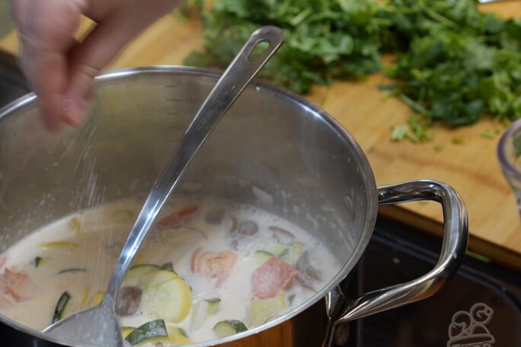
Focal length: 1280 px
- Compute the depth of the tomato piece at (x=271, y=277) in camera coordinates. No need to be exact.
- 0.82 m.
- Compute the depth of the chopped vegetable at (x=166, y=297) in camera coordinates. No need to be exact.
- 0.80 m.
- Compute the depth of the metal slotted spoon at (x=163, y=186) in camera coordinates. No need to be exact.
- 0.80 m.
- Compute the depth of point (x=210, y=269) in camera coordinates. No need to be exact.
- 0.83 m.
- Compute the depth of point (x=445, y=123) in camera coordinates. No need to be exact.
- 0.97 m.
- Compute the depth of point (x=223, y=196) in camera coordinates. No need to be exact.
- 0.90 m.
